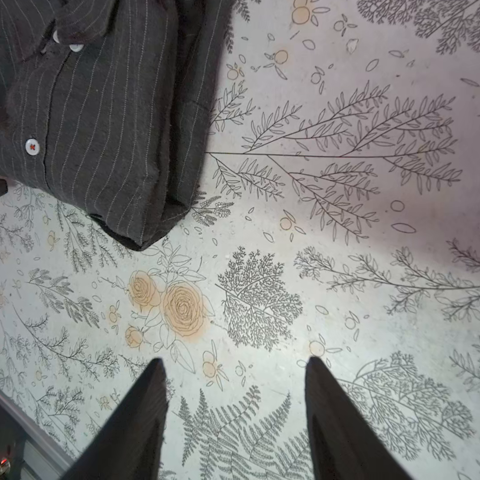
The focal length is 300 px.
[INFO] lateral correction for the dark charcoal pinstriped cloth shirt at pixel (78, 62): left
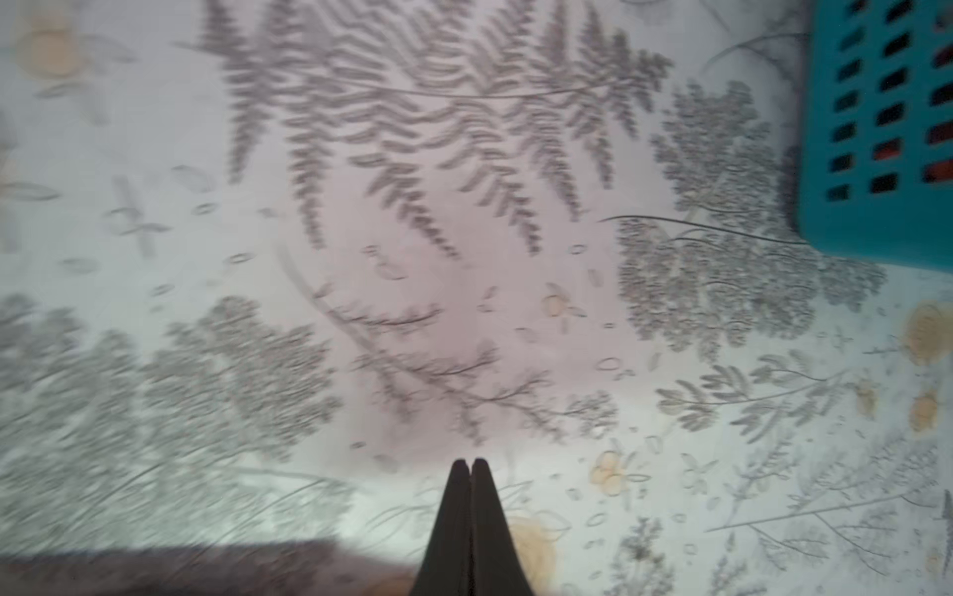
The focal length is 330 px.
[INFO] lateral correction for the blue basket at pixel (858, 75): right
